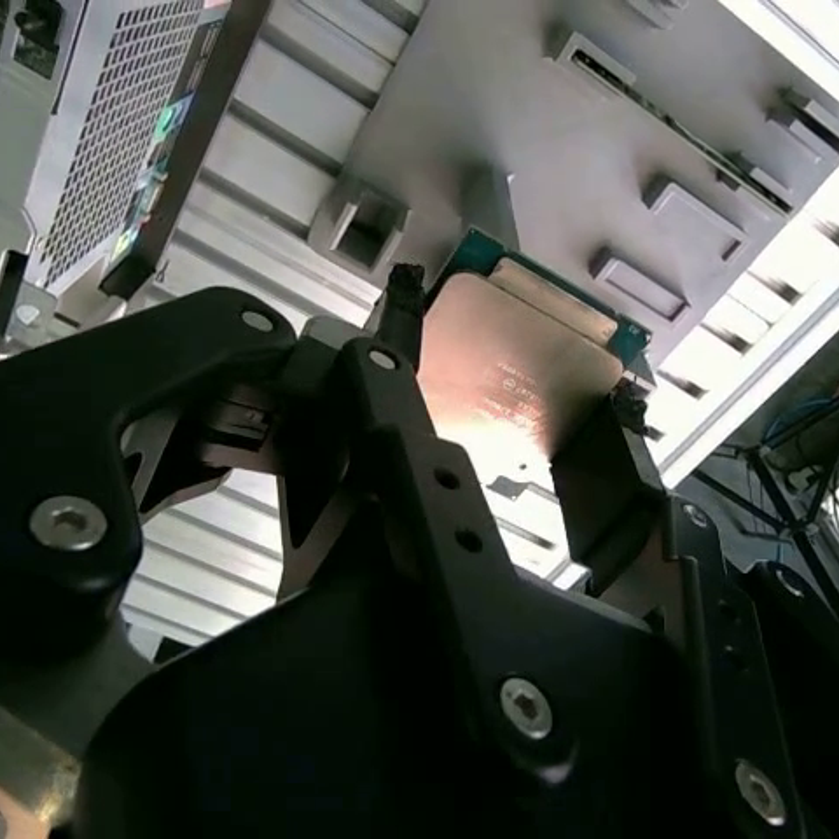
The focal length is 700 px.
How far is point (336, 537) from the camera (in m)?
0.093
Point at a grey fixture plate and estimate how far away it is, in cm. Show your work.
Position in the image: (479, 100)
Opposite edges: (398, 67), (784, 222)
Size in the image = √((784 − 398)² + (222 − 67)²) = 416 px
Physical size ≈ 21.7 cm
Distance = focal length × physical size / size in the image = 700 × 21.7 / 416 = 36.5 cm
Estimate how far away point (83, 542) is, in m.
0.063
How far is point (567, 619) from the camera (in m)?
0.083
